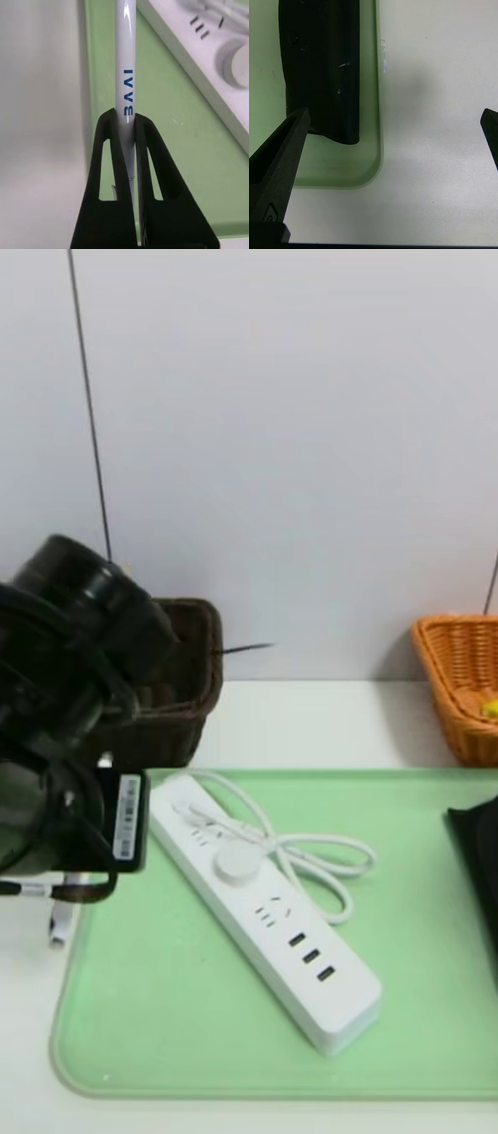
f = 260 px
(1) How far does the surface at (214, 39) sit from the white pen seen at (125, 43)? [mm] Roughly is fine.
Solution: 99
(2) In three-dimensional space, how far apart are the green tray seen at (197, 160) and the surface at (168, 4)? [mm] Roughly is fine.
Solution: 126
(3) Work out how far the white pen seen at (125, 43) is from the camera's viewpoint. [mm] Roughly is fine.
Solution: 117
(4) What is the distance between the surface at (212, 97) and the surface at (4, 158), measured point to point? [mm] Roughly is fine.
Solution: 177
(5) please estimate depth for the green tray seen at (197, 160)
[mm] Roughly is fine.
Solution: 227
(6) depth from camera for the surface at (212, 97)
[mm] Roughly is fine.
Solution: 209
(7) Depth to the surface at (207, 155), please. [mm] Roughly is fine.
Solution: 228
(8) What's the depth of the surface at (210, 199) in this frame? [mm] Roughly is fine.
Solution: 230
